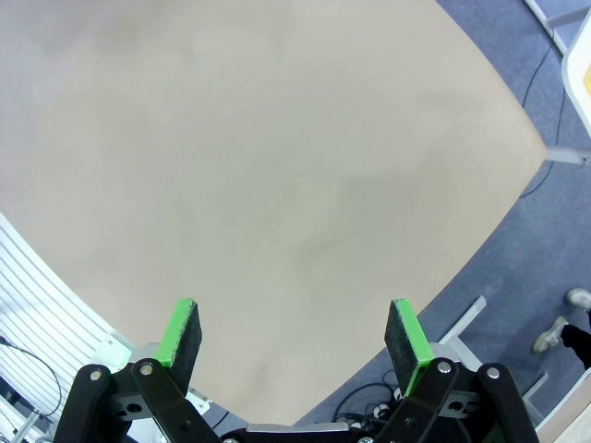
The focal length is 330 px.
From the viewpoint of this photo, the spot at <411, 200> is 39.1 cm away.
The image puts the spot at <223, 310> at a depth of 40.1 cm.
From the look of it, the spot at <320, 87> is 35.4 cm from the camera.
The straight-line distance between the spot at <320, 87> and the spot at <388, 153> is 10.9 cm.
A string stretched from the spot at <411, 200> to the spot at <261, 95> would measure 21.4 cm.
